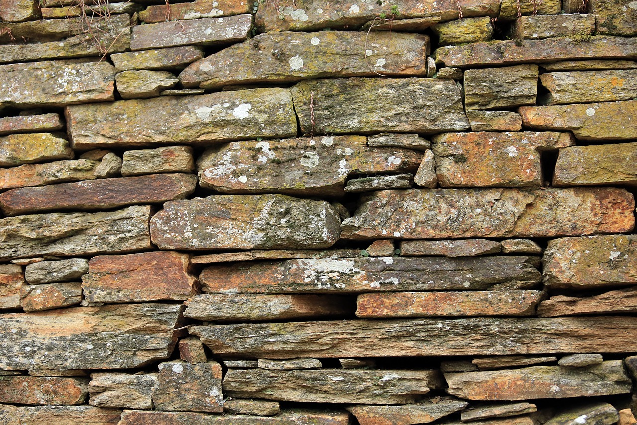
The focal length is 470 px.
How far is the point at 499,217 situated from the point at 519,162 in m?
0.42

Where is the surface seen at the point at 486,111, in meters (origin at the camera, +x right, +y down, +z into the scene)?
(1.24, -0.75, 3.50)

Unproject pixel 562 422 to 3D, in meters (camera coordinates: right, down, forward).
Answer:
(1.65, 1.42, 3.20)

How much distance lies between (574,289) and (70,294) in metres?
3.81

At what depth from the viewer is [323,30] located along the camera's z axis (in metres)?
3.70

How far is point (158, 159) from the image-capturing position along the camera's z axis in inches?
145

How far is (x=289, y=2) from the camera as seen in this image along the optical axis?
3.70m

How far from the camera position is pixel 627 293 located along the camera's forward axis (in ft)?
10.7

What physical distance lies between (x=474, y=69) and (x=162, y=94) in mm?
2410

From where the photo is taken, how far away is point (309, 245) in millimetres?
3486

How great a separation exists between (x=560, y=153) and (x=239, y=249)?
2444 millimetres

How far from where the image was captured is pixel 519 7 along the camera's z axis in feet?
11.6

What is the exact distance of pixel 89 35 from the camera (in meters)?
3.82

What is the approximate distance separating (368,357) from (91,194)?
2.47 metres

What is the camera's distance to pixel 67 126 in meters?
3.88

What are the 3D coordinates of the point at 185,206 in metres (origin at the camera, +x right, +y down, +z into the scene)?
(-1.01, -0.05, 3.60)

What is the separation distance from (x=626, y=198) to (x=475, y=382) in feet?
5.56

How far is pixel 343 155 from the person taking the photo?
3.50 m
